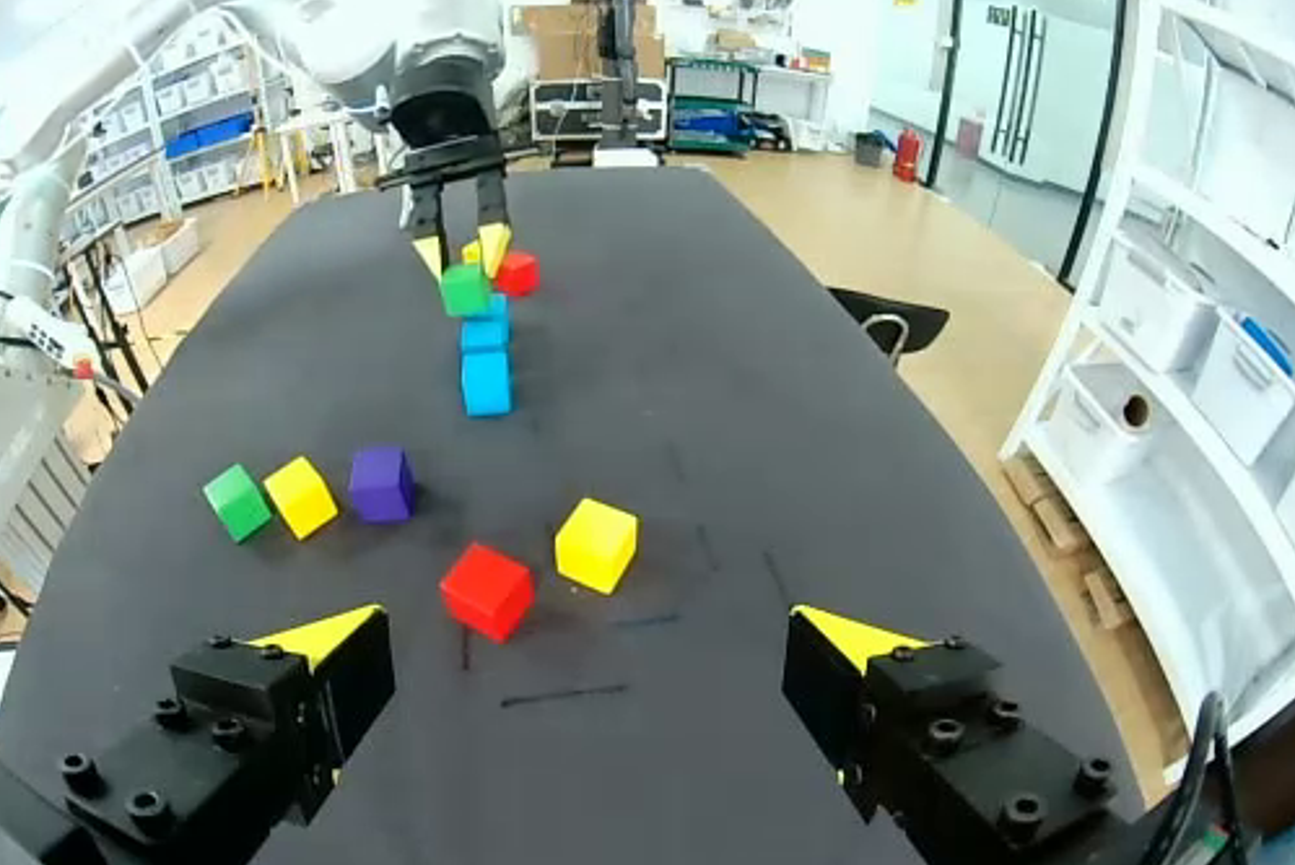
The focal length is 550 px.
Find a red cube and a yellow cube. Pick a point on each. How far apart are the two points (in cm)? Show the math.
Red cube: at (491, 585), depth ≈ 23.6 cm
Yellow cube: at (600, 533), depth ≈ 25.9 cm
Difference in the image plane ≈ 5.3 cm
Depth difference = 25.9 - 23.6 = 2.3 cm
Distance = sqrt(difference in the image plane^2 + depth difference^2) = sqrt(5.3^2 + 2.3^2) = 5.8 cm
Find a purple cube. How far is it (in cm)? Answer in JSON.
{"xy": [380, 479], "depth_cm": 28.1}
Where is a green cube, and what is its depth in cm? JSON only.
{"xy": [237, 500], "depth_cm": 26.7}
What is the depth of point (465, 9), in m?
0.36
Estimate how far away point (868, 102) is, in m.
4.08
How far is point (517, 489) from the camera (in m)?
0.32
